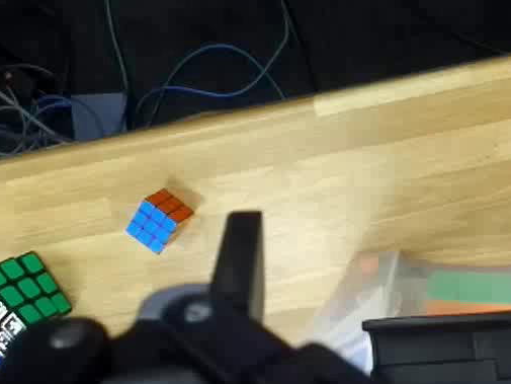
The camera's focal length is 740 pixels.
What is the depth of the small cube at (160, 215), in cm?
50.6
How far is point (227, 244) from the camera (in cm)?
13.9
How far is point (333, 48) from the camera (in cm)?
129.7
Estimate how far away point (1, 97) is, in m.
1.364
